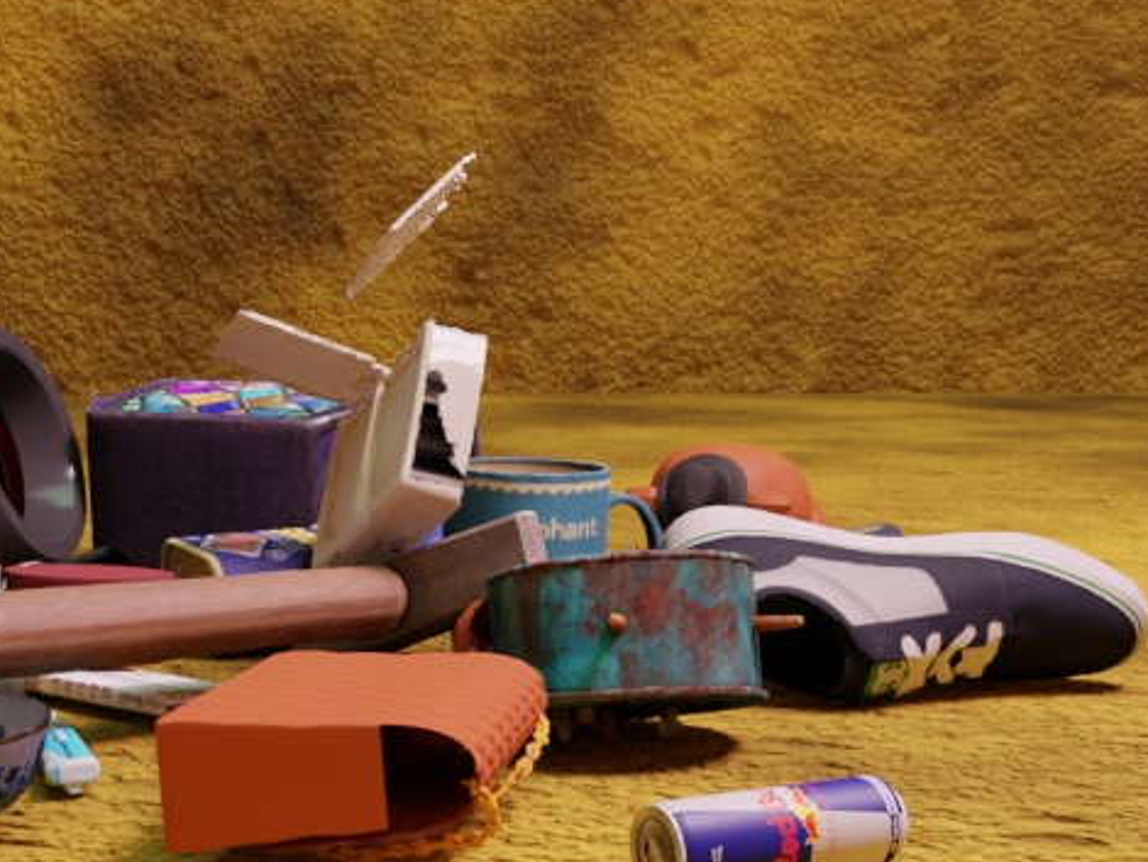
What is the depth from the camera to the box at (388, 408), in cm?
110.2
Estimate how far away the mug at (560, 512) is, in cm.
110.8
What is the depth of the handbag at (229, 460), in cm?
140.2
